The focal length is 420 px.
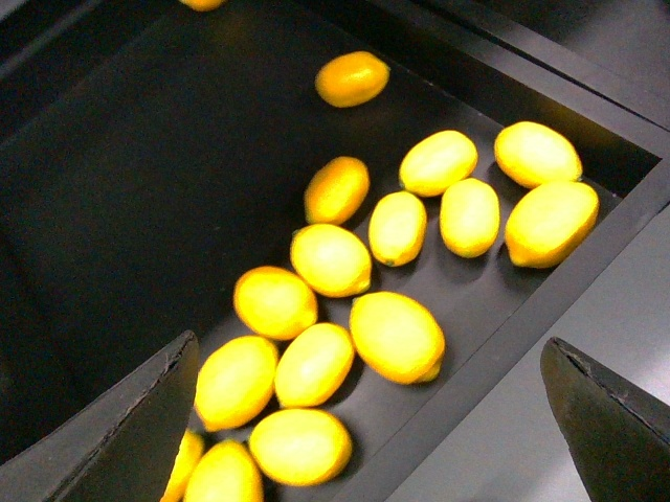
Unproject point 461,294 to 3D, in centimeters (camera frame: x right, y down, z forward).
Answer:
(11.4, 3.5, 37.7)

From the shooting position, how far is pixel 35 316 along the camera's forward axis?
1.566 ft

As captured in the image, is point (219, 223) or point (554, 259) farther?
point (219, 223)

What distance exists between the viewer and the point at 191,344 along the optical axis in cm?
9.5

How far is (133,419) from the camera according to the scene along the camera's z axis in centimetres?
7.2

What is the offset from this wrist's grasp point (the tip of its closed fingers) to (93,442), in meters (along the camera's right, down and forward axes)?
(-0.045, 0.007, -0.036)

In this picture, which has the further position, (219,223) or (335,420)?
(219,223)

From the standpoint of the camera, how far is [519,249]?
34.8 cm

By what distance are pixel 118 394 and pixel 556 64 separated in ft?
1.43

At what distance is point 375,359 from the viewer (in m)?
0.33

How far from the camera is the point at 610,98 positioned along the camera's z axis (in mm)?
352

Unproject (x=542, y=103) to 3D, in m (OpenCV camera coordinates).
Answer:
(0.189, -0.140, 0.377)

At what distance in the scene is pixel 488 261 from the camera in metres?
0.39

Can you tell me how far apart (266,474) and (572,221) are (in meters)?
0.33

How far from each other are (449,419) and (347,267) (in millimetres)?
151

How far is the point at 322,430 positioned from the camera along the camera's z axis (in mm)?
324

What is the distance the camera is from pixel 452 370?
1.143ft

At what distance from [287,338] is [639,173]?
332 millimetres

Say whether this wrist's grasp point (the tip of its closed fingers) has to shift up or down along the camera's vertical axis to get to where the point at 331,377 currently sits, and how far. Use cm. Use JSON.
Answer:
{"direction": "down", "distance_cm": 7.7}

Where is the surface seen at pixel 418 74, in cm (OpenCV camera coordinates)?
(9.7, -21.3, 48.7)

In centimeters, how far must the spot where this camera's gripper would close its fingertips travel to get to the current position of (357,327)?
24.9

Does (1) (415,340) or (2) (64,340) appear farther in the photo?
(2) (64,340)

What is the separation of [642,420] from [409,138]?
0.42 meters

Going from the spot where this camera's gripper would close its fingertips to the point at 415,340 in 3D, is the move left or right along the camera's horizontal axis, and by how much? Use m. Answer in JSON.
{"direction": "right", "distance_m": 0.054}

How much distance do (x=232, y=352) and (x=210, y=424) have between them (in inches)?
2.41
